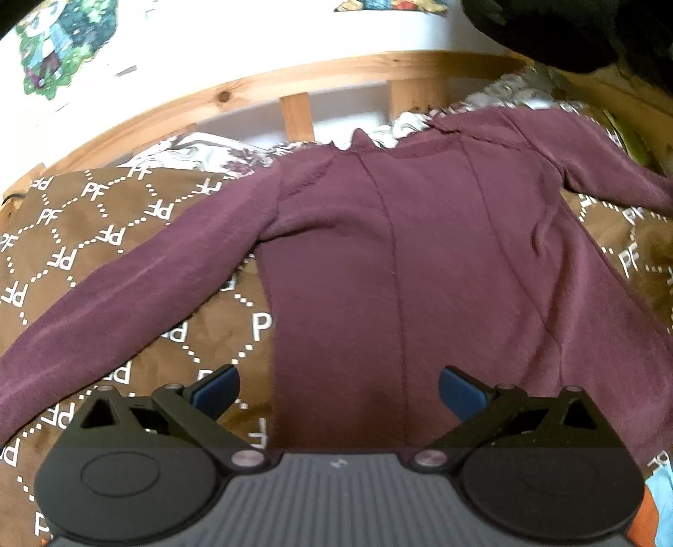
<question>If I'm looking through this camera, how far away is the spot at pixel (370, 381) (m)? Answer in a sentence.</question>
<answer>The estimated depth of the spot at pixel (370, 381) from the camera is 0.225 metres.</answer>
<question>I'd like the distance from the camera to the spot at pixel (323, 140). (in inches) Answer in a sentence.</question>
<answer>In camera coordinates, the spot at pixel (323, 140) has a depth of 20.1 inches.</answer>
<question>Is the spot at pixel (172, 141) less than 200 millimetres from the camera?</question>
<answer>No.</answer>
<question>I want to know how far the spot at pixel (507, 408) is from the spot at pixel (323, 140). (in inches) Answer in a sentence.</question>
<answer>The Euclidean distance from the spot at pixel (507, 408) to the spot at pixel (323, 140) measures 21.0 inches.</answer>
